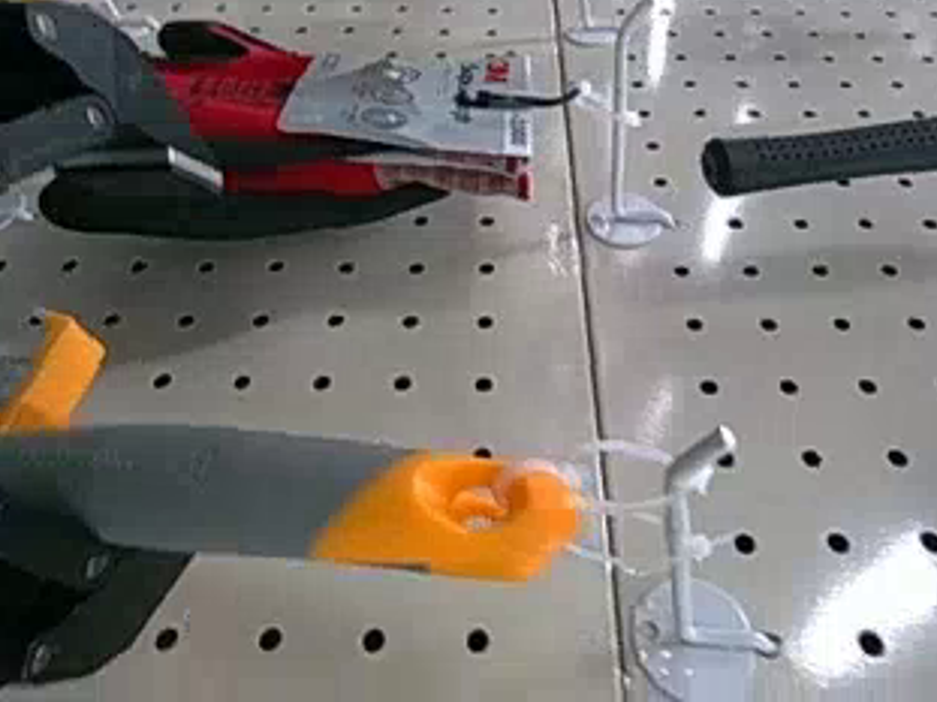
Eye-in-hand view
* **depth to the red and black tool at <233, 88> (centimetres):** 23.3
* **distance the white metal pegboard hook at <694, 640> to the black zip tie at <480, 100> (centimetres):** 19.1
